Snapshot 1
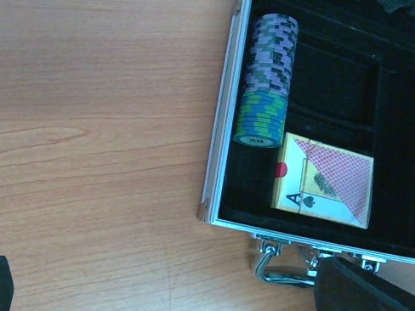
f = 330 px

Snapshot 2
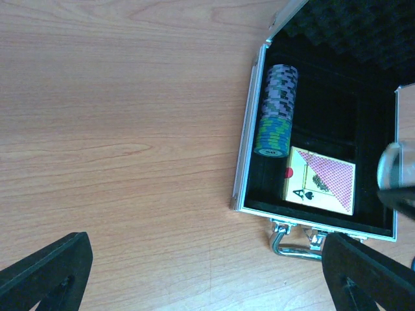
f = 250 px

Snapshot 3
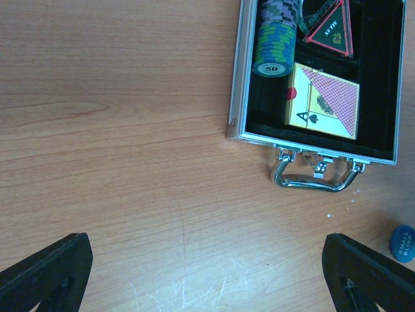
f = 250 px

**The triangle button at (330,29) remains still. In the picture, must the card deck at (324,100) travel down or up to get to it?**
up

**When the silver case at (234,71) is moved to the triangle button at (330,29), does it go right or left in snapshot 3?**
right

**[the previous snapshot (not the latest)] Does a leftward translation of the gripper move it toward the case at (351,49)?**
no

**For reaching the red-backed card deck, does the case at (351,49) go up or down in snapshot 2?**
down

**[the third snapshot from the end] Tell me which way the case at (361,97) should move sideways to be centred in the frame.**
left

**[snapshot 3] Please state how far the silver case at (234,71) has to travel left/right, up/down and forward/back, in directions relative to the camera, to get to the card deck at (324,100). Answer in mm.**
right by 95 mm, down by 27 mm, forward by 10 mm

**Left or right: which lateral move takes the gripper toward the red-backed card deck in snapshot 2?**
right

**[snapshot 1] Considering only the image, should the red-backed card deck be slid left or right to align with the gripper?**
left

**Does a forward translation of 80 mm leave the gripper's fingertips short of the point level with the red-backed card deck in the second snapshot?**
yes

